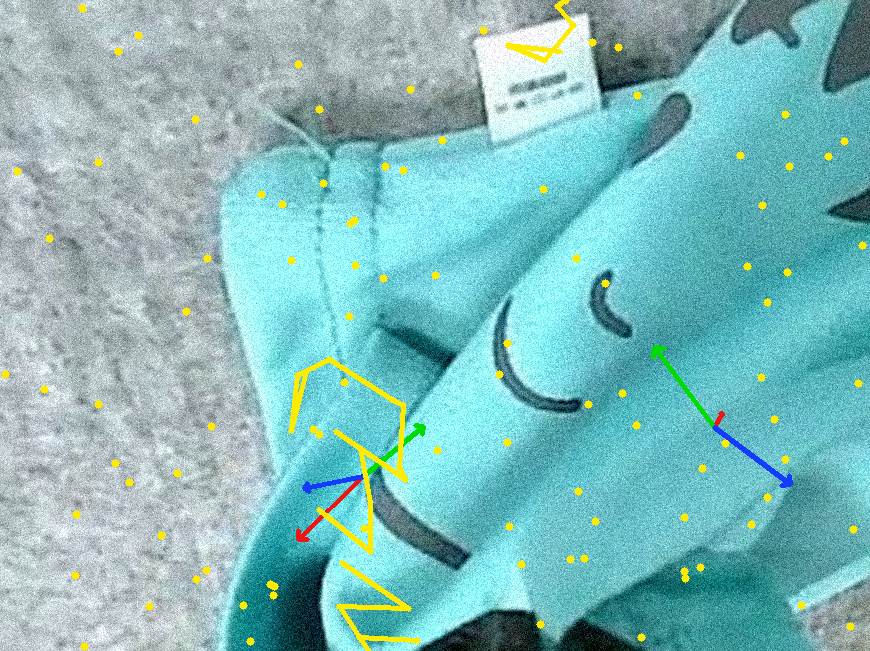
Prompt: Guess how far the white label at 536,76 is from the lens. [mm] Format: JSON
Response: {"answer_mm": 181}

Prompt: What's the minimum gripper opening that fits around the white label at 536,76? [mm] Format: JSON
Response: {"answer_mm": 15}

